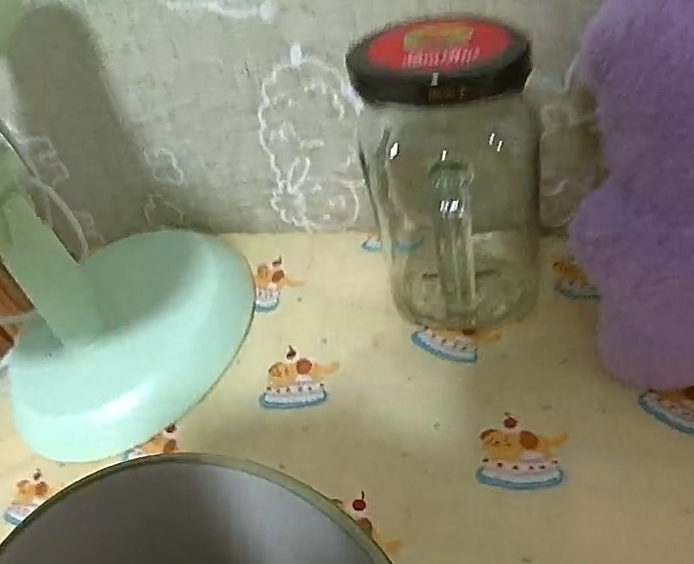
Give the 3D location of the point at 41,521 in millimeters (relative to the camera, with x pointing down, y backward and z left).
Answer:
(52, -118, 75)

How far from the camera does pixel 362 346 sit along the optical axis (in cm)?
29.6

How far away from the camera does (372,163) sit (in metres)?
0.236

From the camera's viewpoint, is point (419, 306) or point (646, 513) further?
point (419, 306)

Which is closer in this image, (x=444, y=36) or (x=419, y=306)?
(x=444, y=36)

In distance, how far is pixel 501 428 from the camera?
9.64 inches

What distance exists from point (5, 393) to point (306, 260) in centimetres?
21.9

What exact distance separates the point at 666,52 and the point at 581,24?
0.245 feet

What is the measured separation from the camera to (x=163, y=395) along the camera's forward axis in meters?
0.291

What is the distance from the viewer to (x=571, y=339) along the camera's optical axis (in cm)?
27.2

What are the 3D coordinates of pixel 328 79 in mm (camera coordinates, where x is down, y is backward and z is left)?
(-112, -309, 11)

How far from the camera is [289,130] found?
0.339 m

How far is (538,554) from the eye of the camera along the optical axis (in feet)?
0.656

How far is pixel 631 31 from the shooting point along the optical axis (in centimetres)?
19.4

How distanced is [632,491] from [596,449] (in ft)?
0.081

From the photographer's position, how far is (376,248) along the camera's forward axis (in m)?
0.348

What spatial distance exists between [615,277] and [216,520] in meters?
0.183

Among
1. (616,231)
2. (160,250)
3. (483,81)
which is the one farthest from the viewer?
(160,250)

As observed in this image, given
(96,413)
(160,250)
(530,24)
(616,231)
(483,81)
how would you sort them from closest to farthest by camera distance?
1. (483,81)
2. (616,231)
3. (530,24)
4. (96,413)
5. (160,250)

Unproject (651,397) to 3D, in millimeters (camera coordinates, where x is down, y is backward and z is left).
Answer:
(46, -239, -139)

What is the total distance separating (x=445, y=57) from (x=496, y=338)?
14.1cm

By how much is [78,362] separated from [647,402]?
30.1 cm

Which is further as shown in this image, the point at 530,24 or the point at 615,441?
the point at 530,24
